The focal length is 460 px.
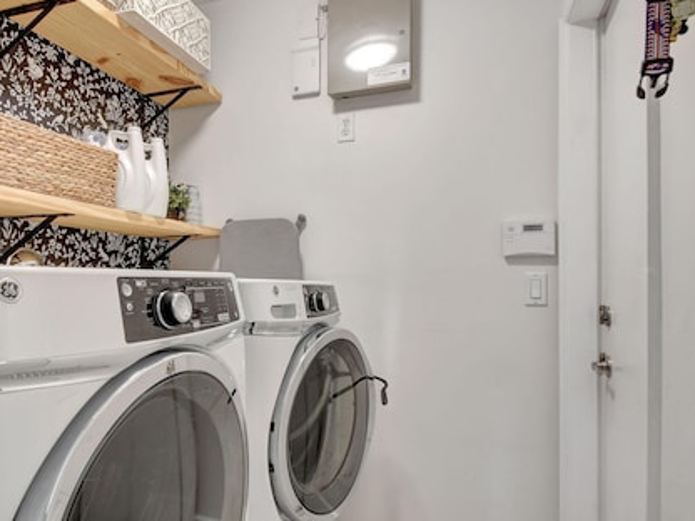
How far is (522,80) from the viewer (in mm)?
1778

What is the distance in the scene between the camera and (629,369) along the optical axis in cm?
122

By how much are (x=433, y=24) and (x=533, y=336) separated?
1.26m

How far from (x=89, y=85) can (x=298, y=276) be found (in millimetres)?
1126

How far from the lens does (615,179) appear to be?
1.40 m

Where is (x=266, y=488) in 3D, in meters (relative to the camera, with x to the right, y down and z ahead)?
(-0.19, 0.52, 1.01)

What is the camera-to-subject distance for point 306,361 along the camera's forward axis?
1127mm

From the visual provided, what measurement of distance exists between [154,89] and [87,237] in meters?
0.75

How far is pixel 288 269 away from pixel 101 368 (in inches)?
52.7

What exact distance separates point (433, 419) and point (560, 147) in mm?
1080

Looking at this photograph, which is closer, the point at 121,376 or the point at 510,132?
the point at 121,376

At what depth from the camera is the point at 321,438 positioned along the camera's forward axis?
1315mm

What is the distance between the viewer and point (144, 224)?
1.59 meters

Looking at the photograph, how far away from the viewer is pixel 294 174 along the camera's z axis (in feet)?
6.57

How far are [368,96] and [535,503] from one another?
1.67m

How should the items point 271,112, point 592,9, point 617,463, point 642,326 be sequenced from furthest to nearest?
1. point 271,112
2. point 592,9
3. point 617,463
4. point 642,326

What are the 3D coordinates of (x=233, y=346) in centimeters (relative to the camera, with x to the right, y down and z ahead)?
(-23, 17, 88)

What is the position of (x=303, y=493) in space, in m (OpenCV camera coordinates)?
(-0.12, 0.60, 1.15)

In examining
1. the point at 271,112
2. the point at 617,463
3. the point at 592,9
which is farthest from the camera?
the point at 271,112

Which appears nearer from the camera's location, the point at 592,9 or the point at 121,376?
the point at 121,376

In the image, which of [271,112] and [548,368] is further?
[271,112]

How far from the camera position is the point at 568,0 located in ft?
5.17

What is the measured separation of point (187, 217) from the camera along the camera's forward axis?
196cm
